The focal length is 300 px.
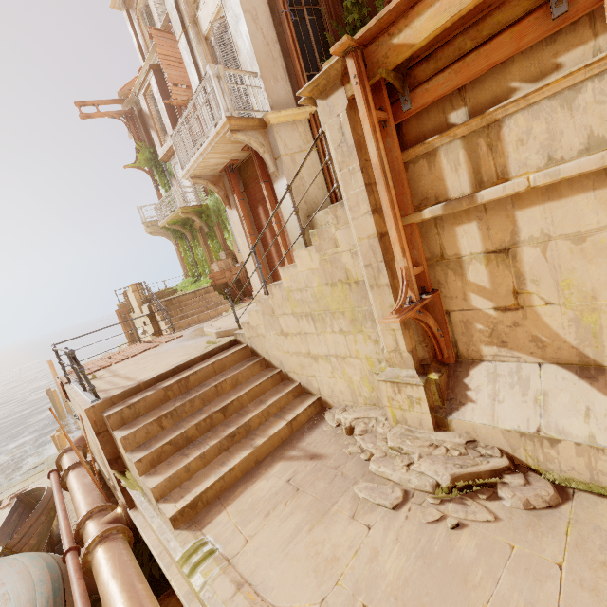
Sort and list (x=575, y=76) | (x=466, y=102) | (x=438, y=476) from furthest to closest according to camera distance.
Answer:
(x=438, y=476) → (x=466, y=102) → (x=575, y=76)

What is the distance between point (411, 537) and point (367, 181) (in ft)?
11.9

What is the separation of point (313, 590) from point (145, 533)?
3.51 meters

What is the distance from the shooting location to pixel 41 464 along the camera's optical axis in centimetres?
1855

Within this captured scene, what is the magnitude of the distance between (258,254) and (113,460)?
20.5 feet

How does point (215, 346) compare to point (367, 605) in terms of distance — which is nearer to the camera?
point (367, 605)

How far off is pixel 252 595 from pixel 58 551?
997 centimetres

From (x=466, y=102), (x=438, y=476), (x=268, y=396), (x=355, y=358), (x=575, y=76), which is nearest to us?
(x=575, y=76)

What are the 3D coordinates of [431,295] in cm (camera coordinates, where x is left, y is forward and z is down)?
(-145, 345, -9)

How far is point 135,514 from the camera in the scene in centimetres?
528

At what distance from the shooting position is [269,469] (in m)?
4.40

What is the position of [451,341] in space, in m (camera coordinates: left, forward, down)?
(-1.80, 3.68, 0.47)

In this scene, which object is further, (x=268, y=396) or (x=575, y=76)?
(x=268, y=396)

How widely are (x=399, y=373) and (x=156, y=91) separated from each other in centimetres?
2091

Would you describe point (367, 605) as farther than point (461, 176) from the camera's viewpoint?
No

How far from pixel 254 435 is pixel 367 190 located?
13.4ft

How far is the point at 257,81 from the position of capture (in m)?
7.32

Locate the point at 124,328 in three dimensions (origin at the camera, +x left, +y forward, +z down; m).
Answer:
(13.06, 22.17, 1.84)

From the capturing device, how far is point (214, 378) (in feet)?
20.0

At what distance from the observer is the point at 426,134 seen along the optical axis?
3.20 meters

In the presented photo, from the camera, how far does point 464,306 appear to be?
11.3ft

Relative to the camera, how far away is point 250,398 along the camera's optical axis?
5707mm

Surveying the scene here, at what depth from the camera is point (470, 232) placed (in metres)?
3.16
